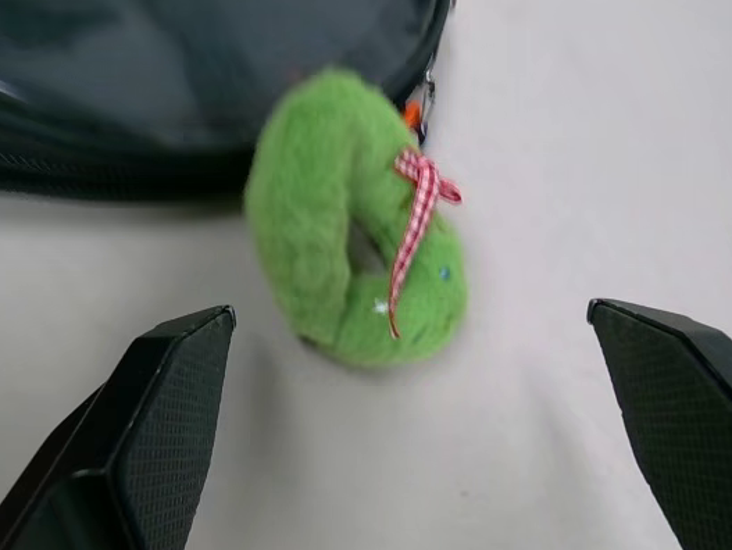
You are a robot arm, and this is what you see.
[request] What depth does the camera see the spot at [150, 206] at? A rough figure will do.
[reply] 13 centimeters
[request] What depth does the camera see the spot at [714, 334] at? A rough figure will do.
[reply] 8 centimeters
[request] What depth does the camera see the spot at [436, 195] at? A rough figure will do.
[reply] 14 centimeters
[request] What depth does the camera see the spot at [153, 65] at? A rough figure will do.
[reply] 13 centimeters
